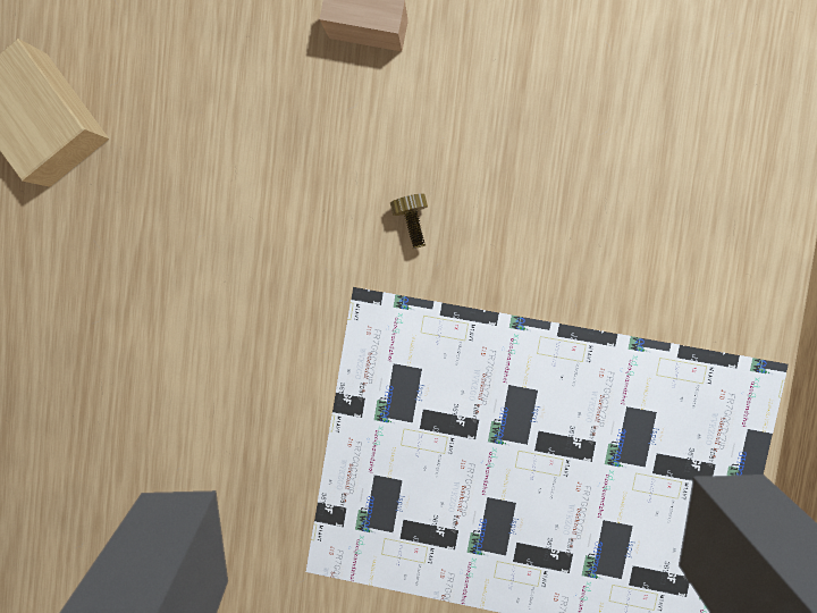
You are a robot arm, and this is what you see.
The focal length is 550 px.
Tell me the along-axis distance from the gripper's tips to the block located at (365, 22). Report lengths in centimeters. 30.7cm along the approach axis.
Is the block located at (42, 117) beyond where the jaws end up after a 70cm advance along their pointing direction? nope
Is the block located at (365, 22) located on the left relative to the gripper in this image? yep
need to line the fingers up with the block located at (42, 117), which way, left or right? I'm going with left.
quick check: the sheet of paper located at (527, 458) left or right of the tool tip right
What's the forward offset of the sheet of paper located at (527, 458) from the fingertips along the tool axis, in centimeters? 25.5cm in the pointing direction.
